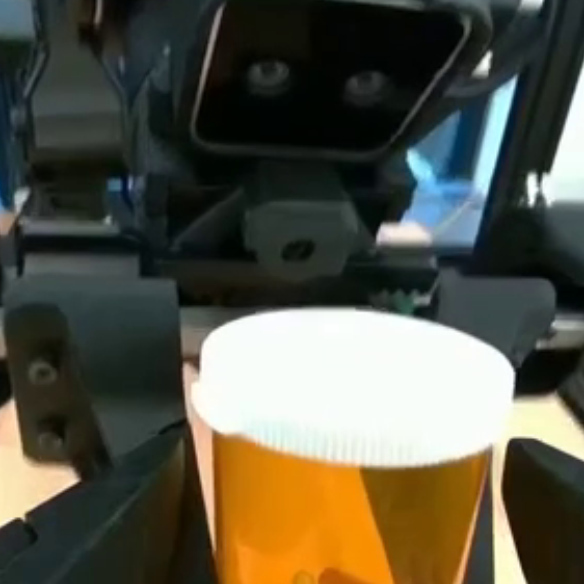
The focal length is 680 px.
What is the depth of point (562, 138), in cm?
52.8
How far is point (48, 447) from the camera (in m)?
0.140
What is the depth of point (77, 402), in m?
0.123
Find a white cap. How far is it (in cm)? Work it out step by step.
Pixel: (341, 385)
Opposite edges: (200, 370), (512, 405)
Size in pixels = √((512 − 200)² + (405 − 370)²) = 314 px
Real size ≈ 4.2 cm
Depth = focal length × real size ÷ size in pixels = 680 × 4.2 ÷ 314 = 9.1 cm
